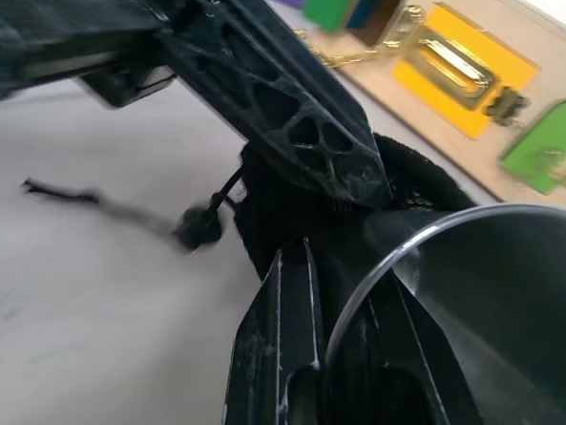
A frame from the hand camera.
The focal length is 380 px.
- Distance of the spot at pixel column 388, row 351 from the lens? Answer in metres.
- 0.060 m
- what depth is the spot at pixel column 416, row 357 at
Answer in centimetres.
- 5.9 cm
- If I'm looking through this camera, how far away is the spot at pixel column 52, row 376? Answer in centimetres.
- 12.1 cm
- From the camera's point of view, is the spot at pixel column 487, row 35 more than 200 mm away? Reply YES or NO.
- YES
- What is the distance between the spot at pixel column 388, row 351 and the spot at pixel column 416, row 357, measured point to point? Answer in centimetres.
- 0.4 cm
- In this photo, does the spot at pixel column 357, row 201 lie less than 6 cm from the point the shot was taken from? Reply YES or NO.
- NO
